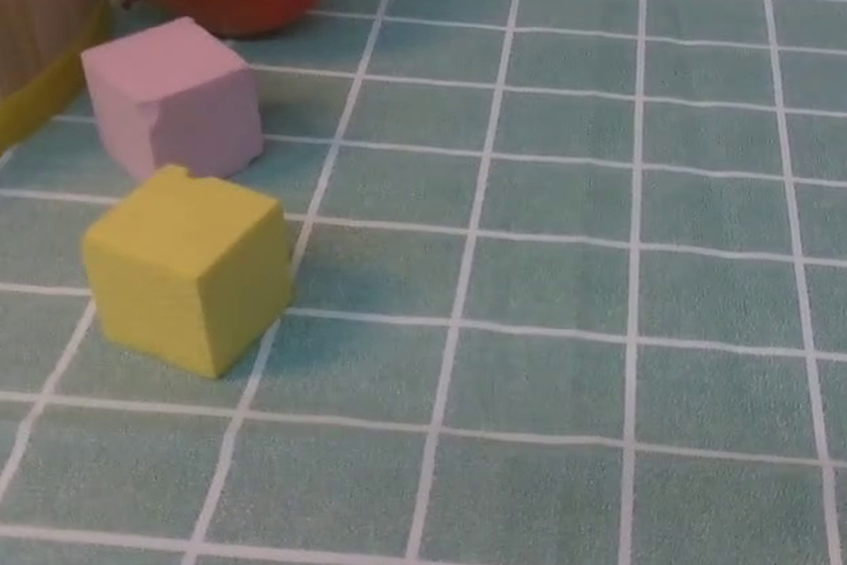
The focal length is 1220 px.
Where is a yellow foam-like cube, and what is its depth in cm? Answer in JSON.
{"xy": [186, 251], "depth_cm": 29.4}
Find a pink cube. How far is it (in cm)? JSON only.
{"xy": [169, 78], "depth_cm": 34.9}
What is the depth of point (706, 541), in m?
0.281
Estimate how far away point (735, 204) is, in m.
0.376
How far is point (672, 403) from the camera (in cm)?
31.3
